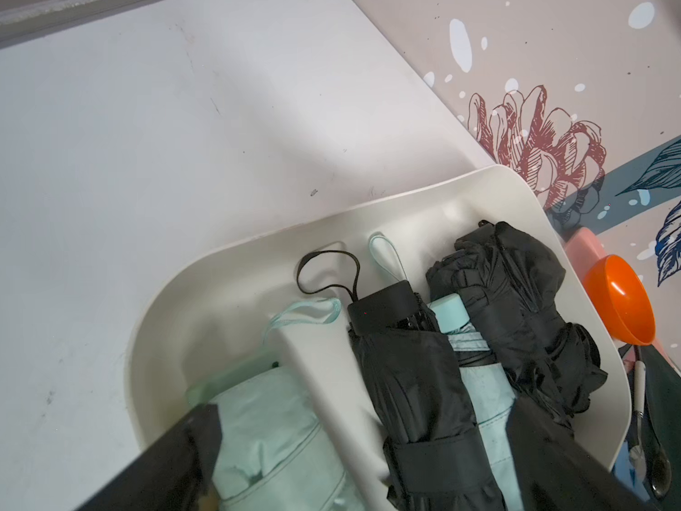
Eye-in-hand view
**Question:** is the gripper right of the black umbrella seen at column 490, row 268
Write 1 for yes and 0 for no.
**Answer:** 0

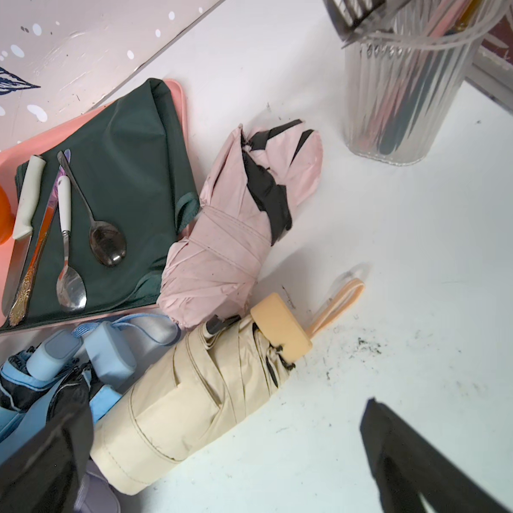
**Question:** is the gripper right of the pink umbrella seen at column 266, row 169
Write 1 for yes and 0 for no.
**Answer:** 0

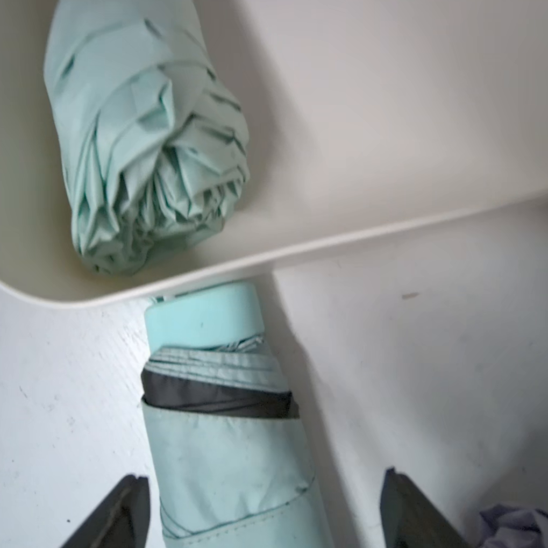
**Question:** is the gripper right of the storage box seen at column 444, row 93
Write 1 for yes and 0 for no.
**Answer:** 0

